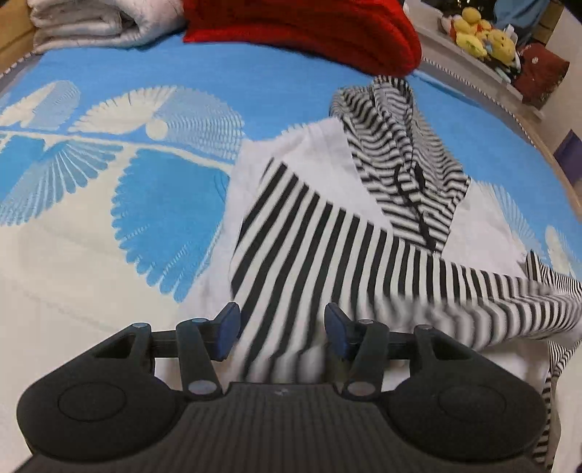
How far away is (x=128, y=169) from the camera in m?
0.254

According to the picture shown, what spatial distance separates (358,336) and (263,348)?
10.7 centimetres

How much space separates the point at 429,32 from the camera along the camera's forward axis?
70.5cm

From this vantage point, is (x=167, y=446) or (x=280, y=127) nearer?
(x=167, y=446)

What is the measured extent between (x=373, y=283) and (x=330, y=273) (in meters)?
0.043

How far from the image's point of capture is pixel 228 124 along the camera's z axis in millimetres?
322

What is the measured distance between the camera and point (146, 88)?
0.342 m

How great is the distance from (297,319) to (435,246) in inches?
7.52

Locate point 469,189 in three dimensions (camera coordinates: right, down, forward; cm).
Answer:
(30.9, -9.1, 37.4)

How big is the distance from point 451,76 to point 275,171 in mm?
1045

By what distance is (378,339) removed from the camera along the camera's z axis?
0.281 feet

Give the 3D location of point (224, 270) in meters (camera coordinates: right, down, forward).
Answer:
(-0.048, 0.022, 0.210)

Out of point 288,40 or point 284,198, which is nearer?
point 284,198

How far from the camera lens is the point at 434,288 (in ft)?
0.819

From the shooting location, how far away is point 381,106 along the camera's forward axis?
0.394 meters

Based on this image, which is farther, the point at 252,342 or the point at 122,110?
the point at 122,110

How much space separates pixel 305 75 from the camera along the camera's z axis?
1.467ft

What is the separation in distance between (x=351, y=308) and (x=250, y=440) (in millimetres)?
187

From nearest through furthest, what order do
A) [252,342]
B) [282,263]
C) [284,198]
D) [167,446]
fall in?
[167,446] < [252,342] < [282,263] < [284,198]

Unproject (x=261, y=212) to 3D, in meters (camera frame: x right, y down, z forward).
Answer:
(-0.022, -0.028, 0.246)

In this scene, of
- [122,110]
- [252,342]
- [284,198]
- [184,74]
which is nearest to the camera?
[252,342]

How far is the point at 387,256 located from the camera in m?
0.255

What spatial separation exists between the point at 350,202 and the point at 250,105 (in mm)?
212
